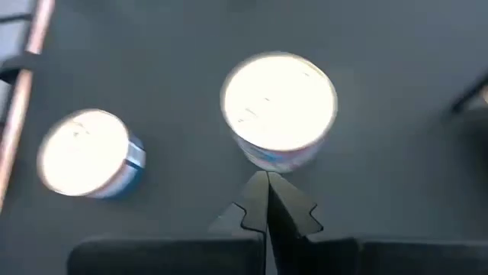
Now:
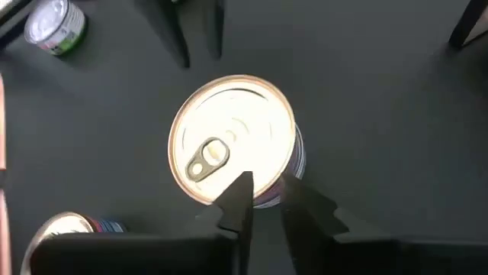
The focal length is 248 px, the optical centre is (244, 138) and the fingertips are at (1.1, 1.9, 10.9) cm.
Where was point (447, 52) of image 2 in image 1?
[447, 113]
